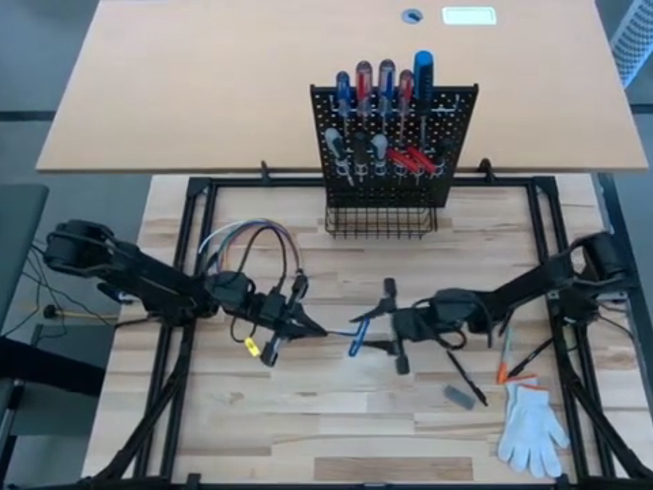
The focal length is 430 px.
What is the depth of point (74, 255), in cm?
68.4
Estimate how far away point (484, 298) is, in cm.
80.9
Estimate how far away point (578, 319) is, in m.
0.910
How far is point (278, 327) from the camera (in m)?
0.815
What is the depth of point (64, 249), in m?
0.676
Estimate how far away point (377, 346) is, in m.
0.813
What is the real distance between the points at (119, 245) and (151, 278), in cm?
7.5
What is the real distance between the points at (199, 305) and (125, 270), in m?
0.155
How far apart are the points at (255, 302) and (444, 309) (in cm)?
35.7
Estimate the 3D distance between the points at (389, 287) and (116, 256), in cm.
47.2
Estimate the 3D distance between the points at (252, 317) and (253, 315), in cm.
1.1
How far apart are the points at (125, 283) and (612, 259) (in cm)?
83.5
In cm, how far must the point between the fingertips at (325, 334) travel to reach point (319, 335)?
1.3
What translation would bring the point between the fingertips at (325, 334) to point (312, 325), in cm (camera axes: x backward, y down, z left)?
0.4, -1.6, 2.6
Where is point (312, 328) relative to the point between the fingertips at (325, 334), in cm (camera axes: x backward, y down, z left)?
-1.2, -0.8, 2.8
